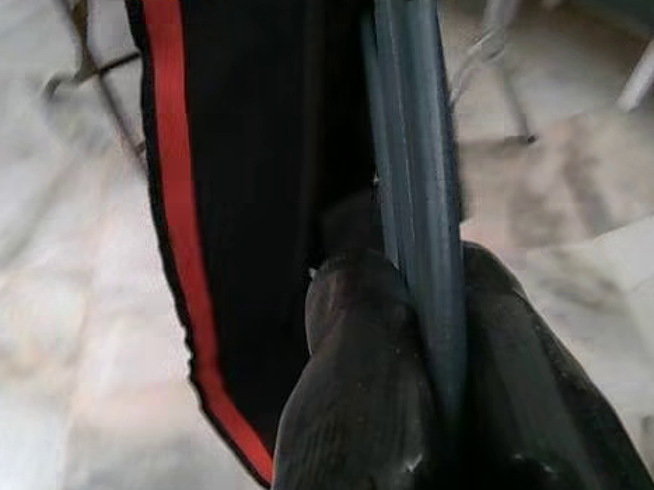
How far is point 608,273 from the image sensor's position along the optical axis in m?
1.03

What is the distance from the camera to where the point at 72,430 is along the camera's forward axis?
82.1cm

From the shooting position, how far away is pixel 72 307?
951mm

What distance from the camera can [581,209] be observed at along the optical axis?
113.9 cm

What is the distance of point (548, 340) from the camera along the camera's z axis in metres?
0.07

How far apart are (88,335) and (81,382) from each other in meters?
0.09

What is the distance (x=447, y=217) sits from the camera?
0.226 ft

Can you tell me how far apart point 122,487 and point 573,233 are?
905 millimetres

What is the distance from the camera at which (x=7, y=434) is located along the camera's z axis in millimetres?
814

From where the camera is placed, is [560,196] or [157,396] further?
[560,196]

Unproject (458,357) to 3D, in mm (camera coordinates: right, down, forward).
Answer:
(15, 13, 62)

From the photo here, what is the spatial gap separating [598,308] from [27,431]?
0.94m

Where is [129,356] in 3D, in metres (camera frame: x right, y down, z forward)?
(-0.316, 0.179, 0.897)

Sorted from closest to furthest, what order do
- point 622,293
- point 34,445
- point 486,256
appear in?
point 486,256
point 34,445
point 622,293

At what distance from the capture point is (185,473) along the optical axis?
788mm

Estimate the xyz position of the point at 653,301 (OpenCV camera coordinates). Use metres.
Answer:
(0.578, 0.101, 0.994)

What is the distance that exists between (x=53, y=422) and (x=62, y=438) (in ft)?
0.10

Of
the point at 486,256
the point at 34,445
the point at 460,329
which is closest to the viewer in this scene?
the point at 460,329

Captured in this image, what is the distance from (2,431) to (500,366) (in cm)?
94.2

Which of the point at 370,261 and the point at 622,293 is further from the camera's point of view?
the point at 622,293

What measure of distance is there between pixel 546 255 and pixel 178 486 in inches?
29.55

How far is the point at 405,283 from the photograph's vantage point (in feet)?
0.25

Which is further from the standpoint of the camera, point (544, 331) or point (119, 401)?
point (119, 401)
